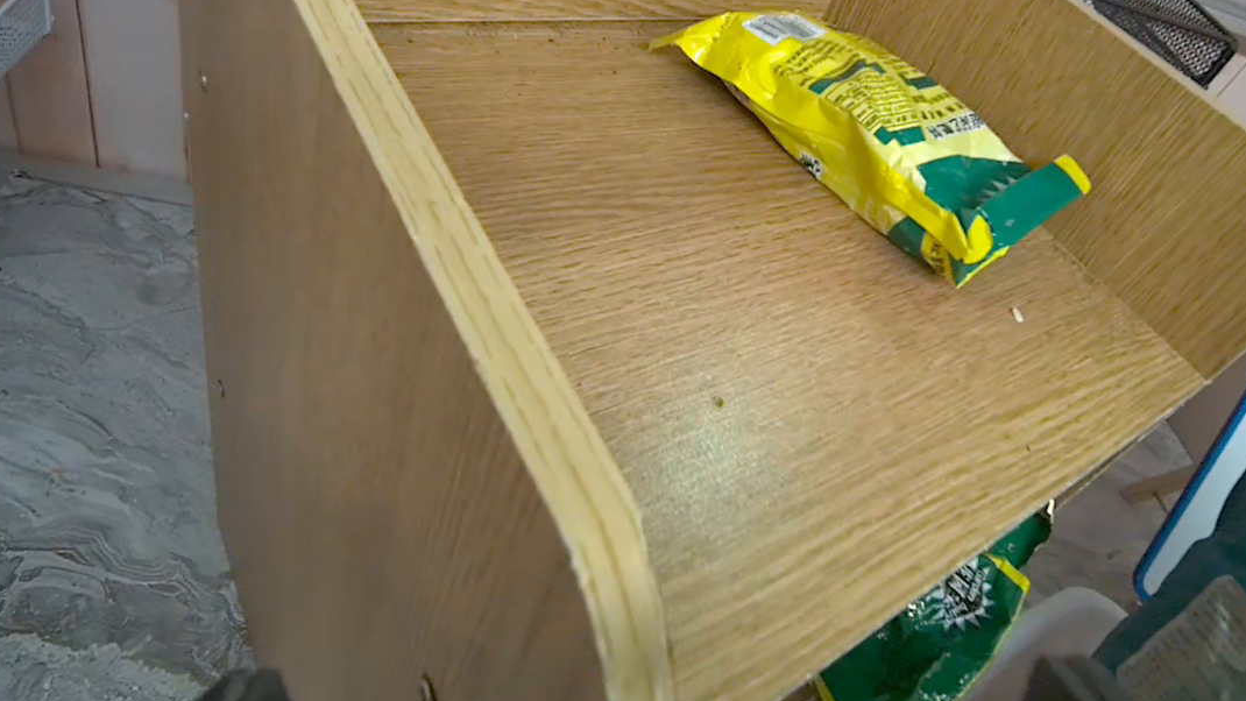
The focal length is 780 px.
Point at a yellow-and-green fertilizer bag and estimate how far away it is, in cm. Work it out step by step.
Location: (866, 120)
Edges: (719, 15), (1028, 232)
Size in the image = √((1028 - 719)² + (232 - 15)²) = 378 px
Physical size ≈ 13.8 cm
Depth = focal length × physical size / size in the image = 780 × 13.8 / 378 = 28.5 cm
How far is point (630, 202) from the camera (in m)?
0.258
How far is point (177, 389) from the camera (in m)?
0.512
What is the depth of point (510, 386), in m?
0.104
